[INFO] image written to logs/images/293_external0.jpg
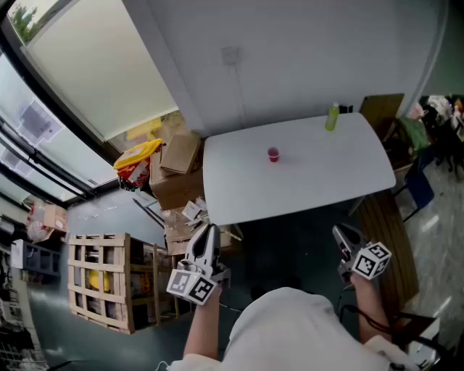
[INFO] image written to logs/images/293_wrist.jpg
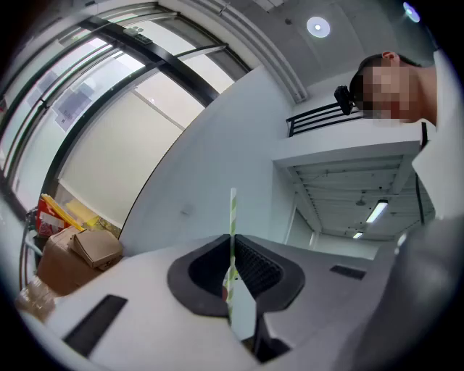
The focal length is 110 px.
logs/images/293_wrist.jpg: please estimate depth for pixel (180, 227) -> 0.79 m
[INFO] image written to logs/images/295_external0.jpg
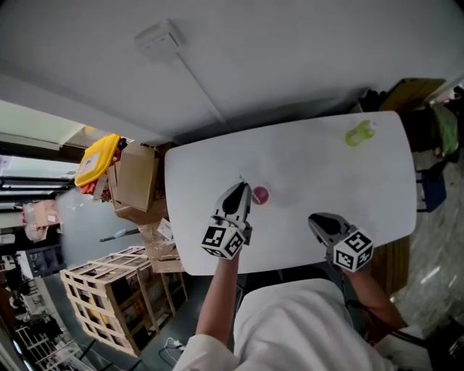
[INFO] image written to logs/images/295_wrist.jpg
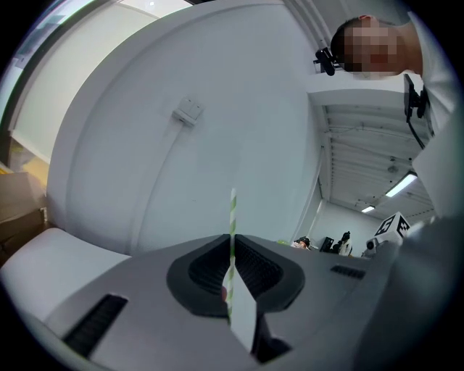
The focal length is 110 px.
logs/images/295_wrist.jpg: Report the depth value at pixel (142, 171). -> 0.29 m
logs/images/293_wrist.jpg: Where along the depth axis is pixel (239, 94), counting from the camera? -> 1.25 m
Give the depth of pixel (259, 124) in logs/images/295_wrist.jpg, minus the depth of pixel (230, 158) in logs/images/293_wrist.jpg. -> -0.58 m
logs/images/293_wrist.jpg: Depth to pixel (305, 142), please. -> 1.37 m
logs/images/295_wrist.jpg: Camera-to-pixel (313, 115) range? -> 1.13 m
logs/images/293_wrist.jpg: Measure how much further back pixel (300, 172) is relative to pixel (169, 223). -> 1.30 m
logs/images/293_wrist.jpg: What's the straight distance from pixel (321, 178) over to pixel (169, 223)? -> 2.56 m
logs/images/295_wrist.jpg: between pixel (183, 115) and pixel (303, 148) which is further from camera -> Pixel (303, 148)
